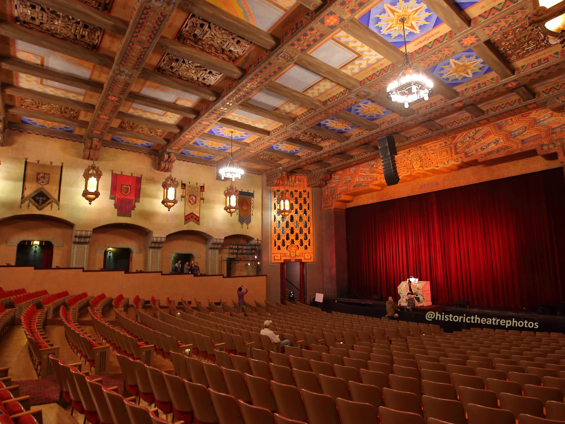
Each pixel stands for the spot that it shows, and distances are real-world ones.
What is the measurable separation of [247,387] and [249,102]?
794cm

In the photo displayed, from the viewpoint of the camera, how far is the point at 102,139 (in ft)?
39.8

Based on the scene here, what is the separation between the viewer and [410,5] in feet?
19.6

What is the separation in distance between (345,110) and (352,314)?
6.78 m

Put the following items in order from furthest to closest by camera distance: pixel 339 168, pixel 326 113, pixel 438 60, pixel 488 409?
pixel 339 168 → pixel 326 113 → pixel 438 60 → pixel 488 409

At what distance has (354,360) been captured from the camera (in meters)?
3.97

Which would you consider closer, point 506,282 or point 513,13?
point 513,13

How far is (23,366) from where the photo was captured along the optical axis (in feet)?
14.7

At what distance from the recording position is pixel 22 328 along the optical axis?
668cm

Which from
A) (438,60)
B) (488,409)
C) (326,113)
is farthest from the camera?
(326,113)

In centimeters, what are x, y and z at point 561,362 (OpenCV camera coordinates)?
(339, 182, 388)

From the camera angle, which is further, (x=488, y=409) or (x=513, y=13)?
(x=513, y=13)

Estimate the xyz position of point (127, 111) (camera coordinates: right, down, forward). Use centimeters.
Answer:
(-450, -296, 1055)

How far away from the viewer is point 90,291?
10754mm

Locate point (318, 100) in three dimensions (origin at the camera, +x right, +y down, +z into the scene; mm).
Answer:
(1000, -3028, 9305)

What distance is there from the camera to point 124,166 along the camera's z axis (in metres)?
13.2

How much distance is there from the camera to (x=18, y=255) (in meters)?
12.2

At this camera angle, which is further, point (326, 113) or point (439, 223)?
point (439, 223)

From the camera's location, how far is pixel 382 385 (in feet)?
11.0

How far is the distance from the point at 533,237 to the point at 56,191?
613 inches

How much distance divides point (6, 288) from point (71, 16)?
7.13 metres

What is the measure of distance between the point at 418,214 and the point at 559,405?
39.9 feet

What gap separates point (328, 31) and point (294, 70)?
182 cm
